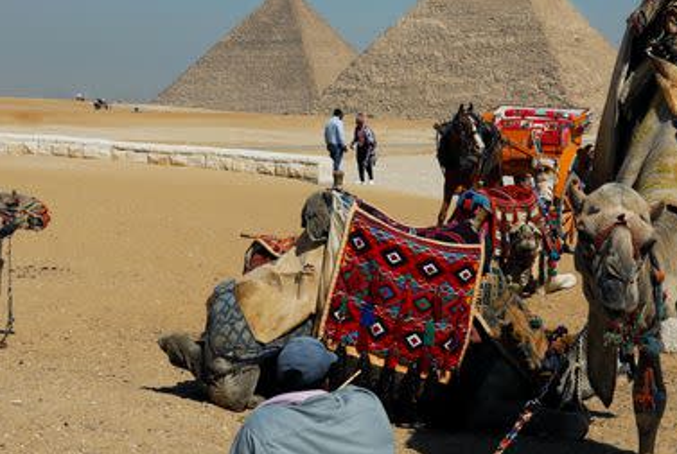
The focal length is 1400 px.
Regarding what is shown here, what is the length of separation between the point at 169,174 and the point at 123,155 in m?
4.32

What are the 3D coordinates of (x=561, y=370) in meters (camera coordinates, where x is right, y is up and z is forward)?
(1.27, -0.83, 8.22)

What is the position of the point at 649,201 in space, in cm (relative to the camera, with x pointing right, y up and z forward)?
(144, 11, 677)

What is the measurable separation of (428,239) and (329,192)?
24.8 inches

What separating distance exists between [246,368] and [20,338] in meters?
2.75

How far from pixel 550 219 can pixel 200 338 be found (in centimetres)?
562

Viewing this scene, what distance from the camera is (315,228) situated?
824cm

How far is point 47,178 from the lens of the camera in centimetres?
2313

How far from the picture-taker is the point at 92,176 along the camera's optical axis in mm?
23983

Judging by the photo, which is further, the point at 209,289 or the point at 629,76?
the point at 209,289

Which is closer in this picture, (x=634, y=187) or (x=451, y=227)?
(x=634, y=187)

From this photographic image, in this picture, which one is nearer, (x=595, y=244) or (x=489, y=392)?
(x=595, y=244)

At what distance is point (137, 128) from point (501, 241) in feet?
197

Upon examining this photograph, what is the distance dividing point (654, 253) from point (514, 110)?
1770 cm

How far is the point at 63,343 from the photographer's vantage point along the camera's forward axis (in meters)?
10.3

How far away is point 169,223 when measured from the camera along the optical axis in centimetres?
1739

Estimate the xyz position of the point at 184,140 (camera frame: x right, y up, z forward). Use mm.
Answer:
(-5986, 3352, 54395)

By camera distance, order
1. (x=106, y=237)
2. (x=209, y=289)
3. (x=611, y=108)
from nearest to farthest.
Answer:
(x=611, y=108) < (x=209, y=289) < (x=106, y=237)

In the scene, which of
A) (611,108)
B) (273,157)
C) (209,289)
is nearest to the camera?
(611,108)

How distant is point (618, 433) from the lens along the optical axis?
28.8ft

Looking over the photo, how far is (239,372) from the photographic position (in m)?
8.25

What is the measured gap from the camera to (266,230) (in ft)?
56.6

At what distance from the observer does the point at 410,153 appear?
1869 inches
